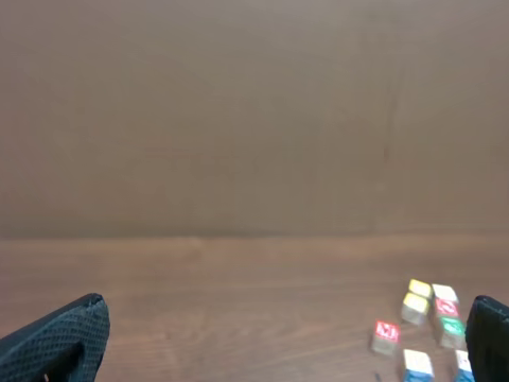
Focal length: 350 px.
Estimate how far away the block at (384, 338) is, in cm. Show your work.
True span ≈ 4.0 cm
Opposite edges: (382, 353), (388, 324)
Span in pixels = sqrt((388 - 382)^2 + (353 - 324)^2) = 30 px
Distance from the camera = focal length * true span / span in pixels = 350 * 4.0 / 30 = 46.7 cm
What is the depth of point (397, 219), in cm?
76.8
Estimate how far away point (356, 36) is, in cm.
60.1
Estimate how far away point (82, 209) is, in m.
0.694
